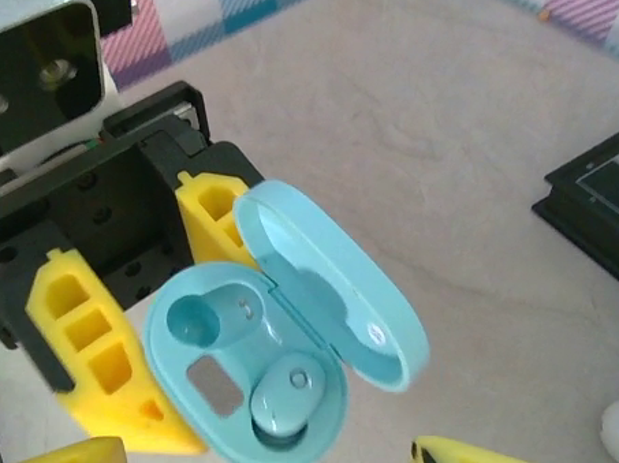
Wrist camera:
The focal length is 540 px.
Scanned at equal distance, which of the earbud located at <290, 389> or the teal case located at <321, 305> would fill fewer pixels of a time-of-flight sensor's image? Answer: The earbud.
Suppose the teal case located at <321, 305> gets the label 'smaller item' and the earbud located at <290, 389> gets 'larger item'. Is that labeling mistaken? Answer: Yes.
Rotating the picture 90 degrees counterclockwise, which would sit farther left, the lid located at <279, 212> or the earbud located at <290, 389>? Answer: The lid.
